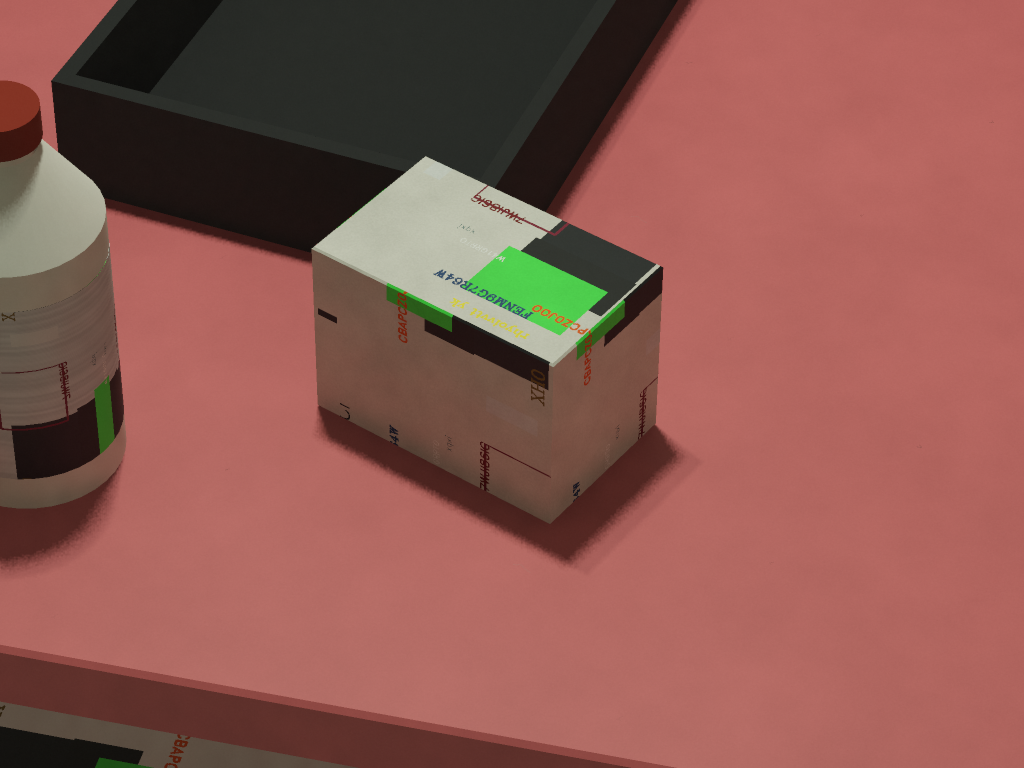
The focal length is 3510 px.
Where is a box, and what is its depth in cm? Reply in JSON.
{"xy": [487, 337], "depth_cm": 125.7}
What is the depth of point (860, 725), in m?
1.223
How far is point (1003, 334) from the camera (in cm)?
137.8
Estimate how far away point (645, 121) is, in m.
1.479
